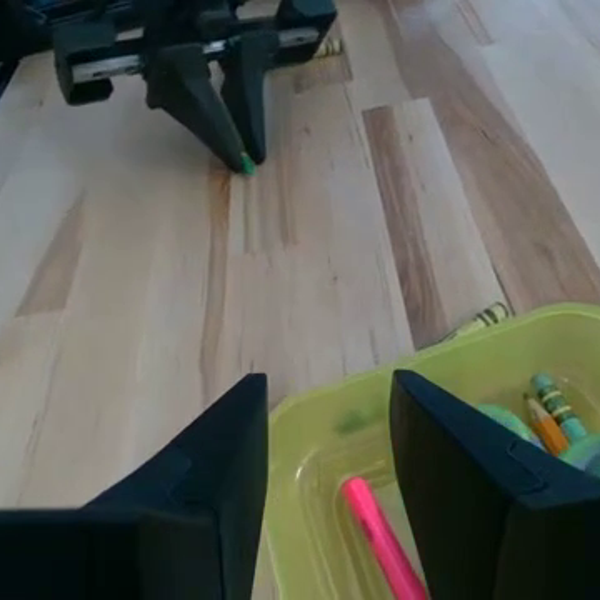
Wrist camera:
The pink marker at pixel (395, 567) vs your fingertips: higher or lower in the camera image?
lower
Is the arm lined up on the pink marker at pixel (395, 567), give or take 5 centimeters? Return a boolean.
false
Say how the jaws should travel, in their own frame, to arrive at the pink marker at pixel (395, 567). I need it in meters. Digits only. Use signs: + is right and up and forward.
(0.03, -0.09, 0.04)
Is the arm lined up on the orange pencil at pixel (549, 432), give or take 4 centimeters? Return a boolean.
false
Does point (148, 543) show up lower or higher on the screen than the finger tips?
lower
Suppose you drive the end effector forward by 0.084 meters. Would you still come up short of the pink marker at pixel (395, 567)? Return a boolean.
false
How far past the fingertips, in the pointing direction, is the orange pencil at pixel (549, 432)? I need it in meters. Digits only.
0.07
